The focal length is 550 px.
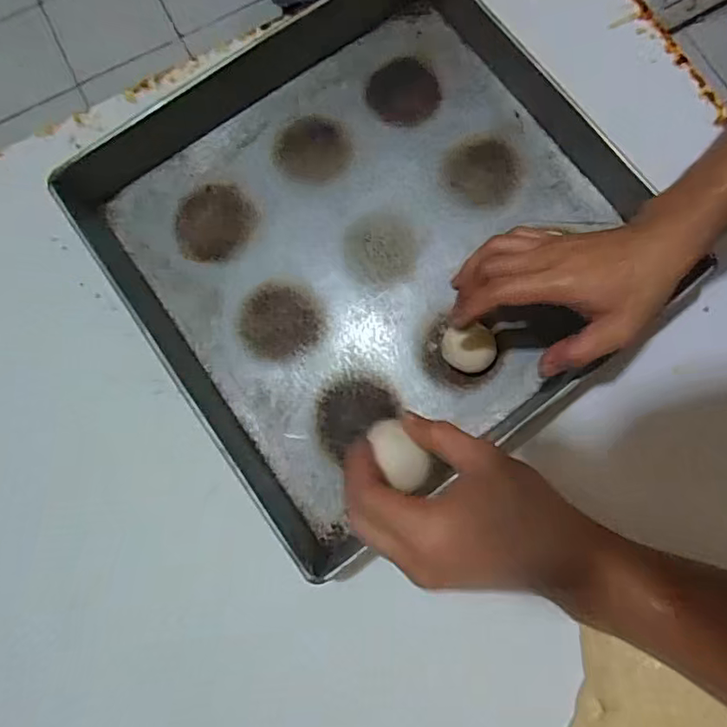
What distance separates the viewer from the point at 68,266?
55.8cm

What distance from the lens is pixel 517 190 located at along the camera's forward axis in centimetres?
50.1

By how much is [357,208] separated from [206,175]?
0.497 feet

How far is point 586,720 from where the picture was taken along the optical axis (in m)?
0.44

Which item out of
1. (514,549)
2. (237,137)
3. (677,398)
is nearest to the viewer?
(514,549)

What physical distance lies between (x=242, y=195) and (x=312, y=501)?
0.966 ft

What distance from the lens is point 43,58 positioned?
1712 millimetres

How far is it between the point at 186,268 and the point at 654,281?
1.342 feet

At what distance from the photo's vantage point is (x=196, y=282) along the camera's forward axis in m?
0.53

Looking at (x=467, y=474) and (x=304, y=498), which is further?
(x=304, y=498)

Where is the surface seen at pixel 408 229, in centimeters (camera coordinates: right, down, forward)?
(4.5, -13.1, 51.2)

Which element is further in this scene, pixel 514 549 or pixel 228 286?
pixel 228 286

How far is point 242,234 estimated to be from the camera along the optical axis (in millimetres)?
534

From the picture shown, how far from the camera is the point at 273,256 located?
529 millimetres

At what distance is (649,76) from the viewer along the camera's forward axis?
1.654 ft

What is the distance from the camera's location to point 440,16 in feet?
1.68

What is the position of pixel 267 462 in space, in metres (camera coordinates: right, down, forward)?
(-0.082, 0.084, 0.512)

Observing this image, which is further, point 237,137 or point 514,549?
point 237,137

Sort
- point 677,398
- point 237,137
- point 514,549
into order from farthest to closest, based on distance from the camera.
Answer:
point 237,137 > point 677,398 > point 514,549

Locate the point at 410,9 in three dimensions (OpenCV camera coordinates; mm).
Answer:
(47, -358, 511)

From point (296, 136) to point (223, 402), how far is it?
0.873 feet

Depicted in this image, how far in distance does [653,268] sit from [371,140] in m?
0.31

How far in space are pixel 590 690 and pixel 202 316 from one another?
0.45m
